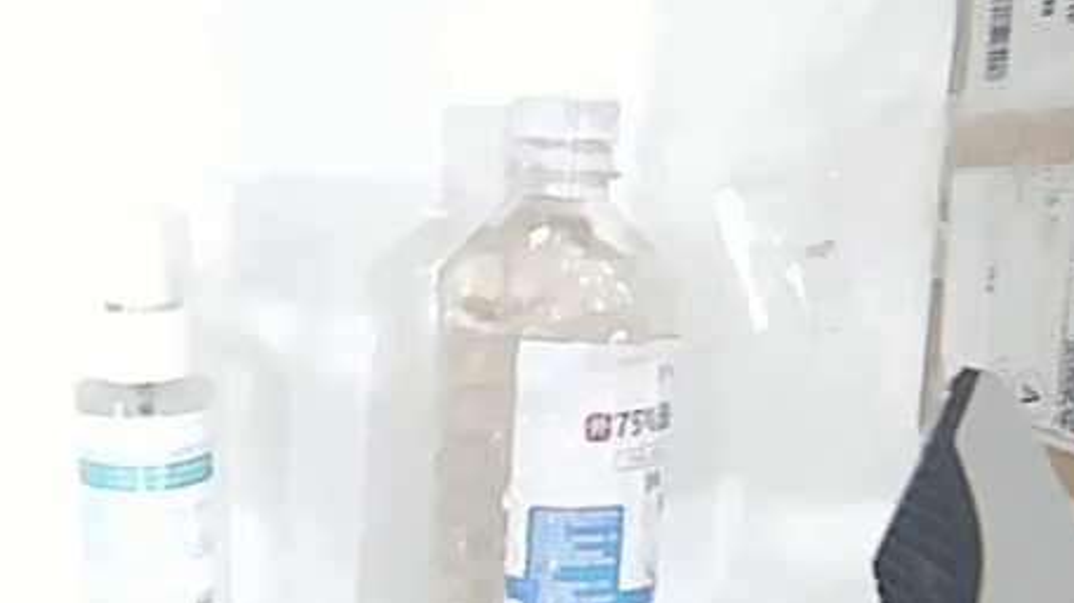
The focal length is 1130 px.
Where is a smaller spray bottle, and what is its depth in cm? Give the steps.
Location: (140, 415)
Endpoints: (78, 465), (214, 458)
Size in the image = sqrt((214 - 78)^2 + (465 - 458)^2) = 136 px
Real size: about 3.6 cm
Depth = focal length * real size / size in the image = 1130 * 3.6 / 136 = 29.9 cm
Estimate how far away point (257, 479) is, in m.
0.344
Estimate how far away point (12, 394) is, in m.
0.326
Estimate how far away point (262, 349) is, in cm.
33.8
